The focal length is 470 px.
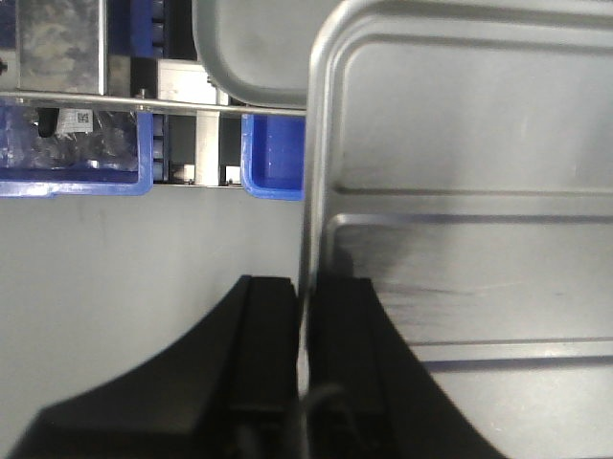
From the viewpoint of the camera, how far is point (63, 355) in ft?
3.366

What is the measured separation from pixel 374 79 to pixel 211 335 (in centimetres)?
7.6

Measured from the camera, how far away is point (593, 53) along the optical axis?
0.128 metres

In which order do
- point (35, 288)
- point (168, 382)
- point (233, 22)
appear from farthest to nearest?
point (35, 288) > point (233, 22) > point (168, 382)

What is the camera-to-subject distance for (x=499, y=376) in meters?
0.150

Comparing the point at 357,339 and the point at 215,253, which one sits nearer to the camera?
the point at 357,339

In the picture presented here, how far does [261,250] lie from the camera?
102.7cm

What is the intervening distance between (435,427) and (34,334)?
44.23 inches

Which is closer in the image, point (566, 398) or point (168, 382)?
point (168, 382)

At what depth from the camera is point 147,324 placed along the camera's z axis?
1.018 meters

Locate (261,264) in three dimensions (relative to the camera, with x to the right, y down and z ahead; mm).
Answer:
(-71, 120, 1023)

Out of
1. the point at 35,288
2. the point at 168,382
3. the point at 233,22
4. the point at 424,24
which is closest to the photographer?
the point at 168,382

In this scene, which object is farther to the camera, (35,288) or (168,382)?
(35,288)

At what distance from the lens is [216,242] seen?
989 mm

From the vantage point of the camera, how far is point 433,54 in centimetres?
12.3

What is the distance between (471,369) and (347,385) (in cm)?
8.9

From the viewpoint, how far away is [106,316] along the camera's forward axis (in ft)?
3.334

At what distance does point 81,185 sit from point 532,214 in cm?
66.5

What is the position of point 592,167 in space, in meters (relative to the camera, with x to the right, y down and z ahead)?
(0.084, -0.012, 0.136)

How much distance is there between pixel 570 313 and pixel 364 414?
0.356 ft

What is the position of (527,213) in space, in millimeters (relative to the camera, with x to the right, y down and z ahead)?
(66, 1, 137)

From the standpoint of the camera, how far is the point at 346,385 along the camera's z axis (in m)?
0.076

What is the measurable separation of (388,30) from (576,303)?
0.330 feet
